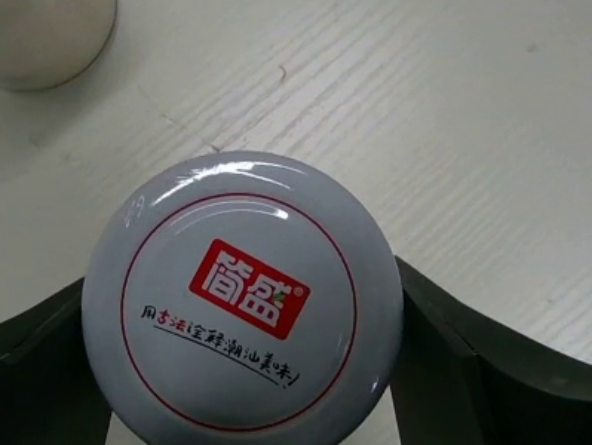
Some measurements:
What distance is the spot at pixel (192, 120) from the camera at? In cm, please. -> 21.4cm
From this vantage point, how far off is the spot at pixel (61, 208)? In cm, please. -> 21.2cm
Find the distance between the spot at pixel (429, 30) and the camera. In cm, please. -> 21.7cm
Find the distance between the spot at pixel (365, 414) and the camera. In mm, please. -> 105mm
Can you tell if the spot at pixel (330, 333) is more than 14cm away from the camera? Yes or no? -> No
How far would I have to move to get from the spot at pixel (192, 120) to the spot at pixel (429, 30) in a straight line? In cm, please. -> 9.5cm
